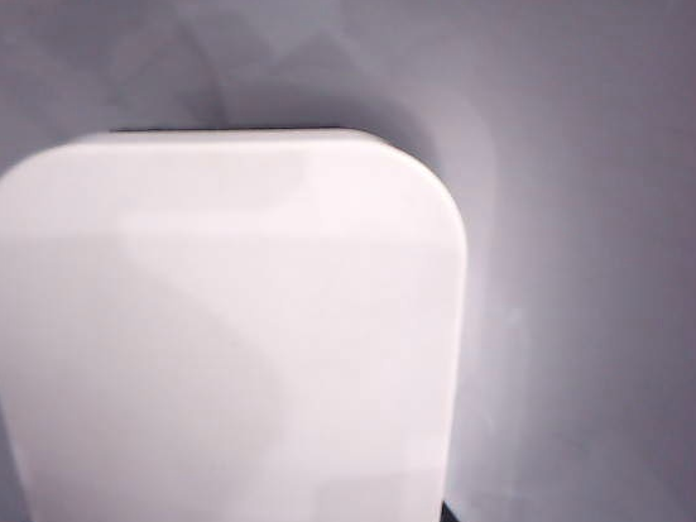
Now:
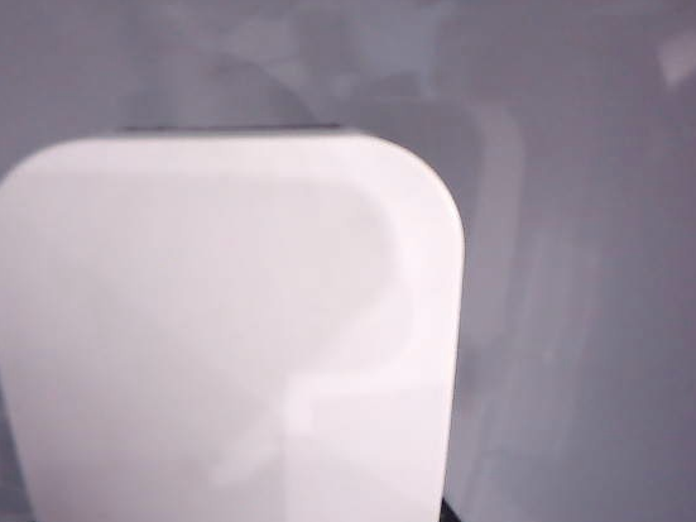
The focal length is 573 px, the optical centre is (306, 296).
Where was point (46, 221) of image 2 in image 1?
moved
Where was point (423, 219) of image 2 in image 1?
moved
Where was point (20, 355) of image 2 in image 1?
moved
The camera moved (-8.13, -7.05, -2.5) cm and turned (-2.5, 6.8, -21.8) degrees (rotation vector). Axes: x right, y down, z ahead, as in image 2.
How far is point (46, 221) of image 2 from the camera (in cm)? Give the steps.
Same point in image 1: it moved, so can't triangulate
Depth by eye ≈ 7.0 cm
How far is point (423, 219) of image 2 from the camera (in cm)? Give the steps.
Same point in image 1: it moved, so can't triangulate
Depth by eye ≈ 7.5 cm
